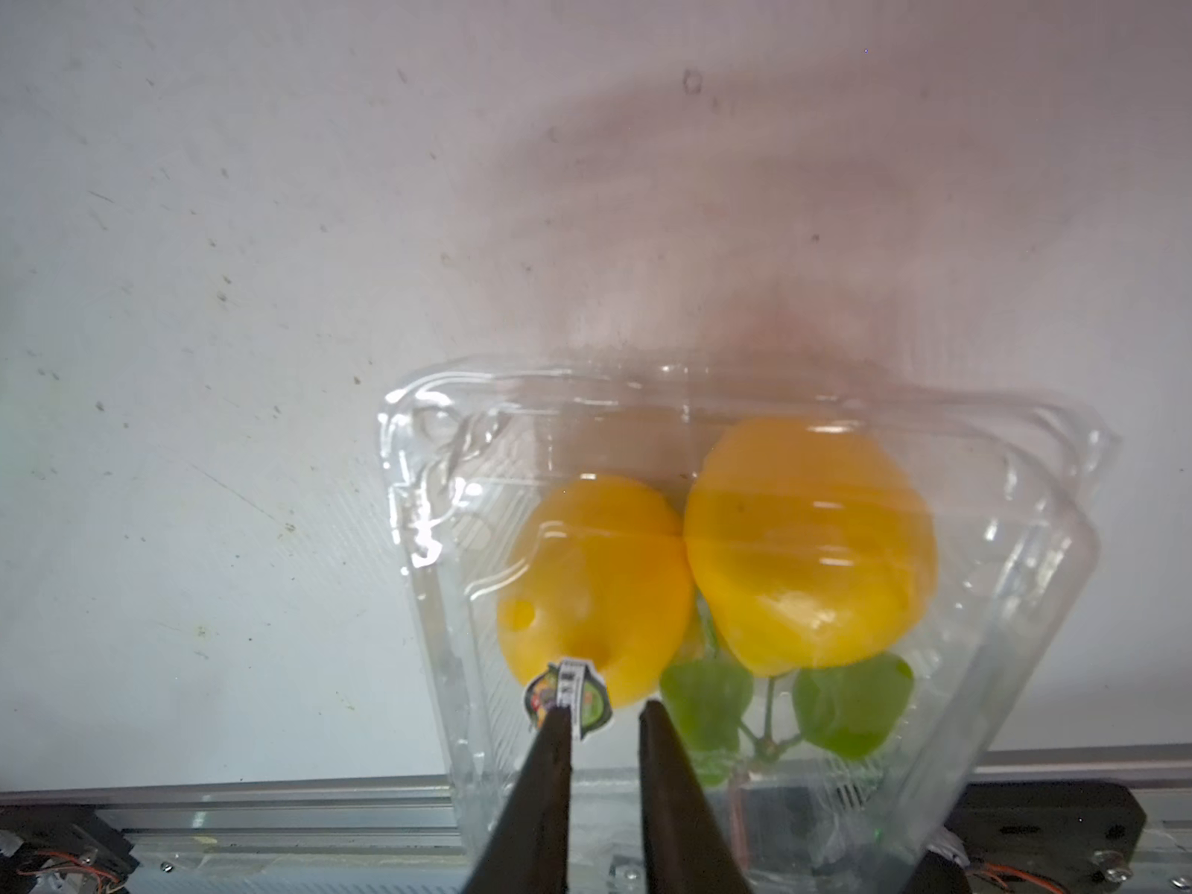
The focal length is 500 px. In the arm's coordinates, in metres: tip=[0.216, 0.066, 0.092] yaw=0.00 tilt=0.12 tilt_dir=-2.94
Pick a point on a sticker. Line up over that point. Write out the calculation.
Sticker: at (571, 684)
Going straight down, the gripper lands at: (631, 582)
Error right in the picture ≈ -0.012 m
Error up in the picture ≈ -0.015 m
Picture right, in the arm's axes = (cos(yaw), sin(yaw)) = (cos(0.00), sin(0.00)) = (1.000, 0.000)
Picture up, in the arm's axes = (-sin(yaw), cos(yaw)) = (0.000, 1.000)
Move = error right × picture right + error up × picture up = -0.012 × (1.000, 0.000) + (-0.015) × (0.000, 1.000) = (-0.012, -0.015) m
New position = tip + move = (0.216, 0.066) + (-0.012, -0.015) = (0.204, 0.051) m
Distance to move = √((-0.012)² + (-0.015)²) = 0.019 m
Already lined up (within 0.02 m)? 0.019 < 0.02, so yes
